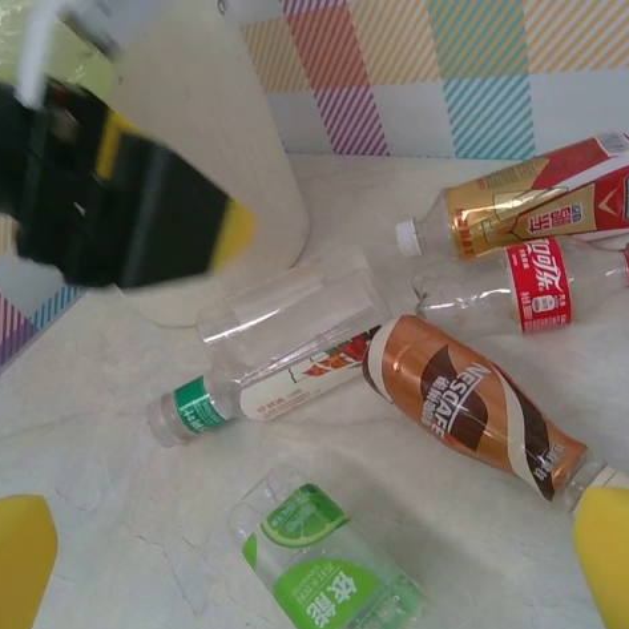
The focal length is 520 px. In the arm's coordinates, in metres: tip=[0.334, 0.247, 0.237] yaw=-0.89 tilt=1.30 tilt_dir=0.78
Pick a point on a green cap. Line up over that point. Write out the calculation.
Green cap: pixel (197, 406)
Where the gripper would land: below the picture
Error right in the picture: about -0.154 m
Error up in the picture: about 0.198 m
Picture right, in the arm's axes = (cos(yaw), sin(yaw)) = (cos(-0.89), sin(-0.89)) = (0.629, -0.777)
Picture up, in the arm's axes = (-sin(yaw), cos(yaw)) = (0.777, 0.629)
Move = error right * picture right + error up * picture up = -0.154 * (0.629, -0.777) + 0.198 * (0.777, 0.629) = (0.057, 0.244) m
New position = tip + move = (0.334, 0.247) + (0.057, 0.244) = (0.391, 0.491) m
Distance to move = sqrt(0.057^2 + 0.244^2) = 0.251 m
Lined up before the move (within 0.02 m)? 0.251 >= 0.02, so no
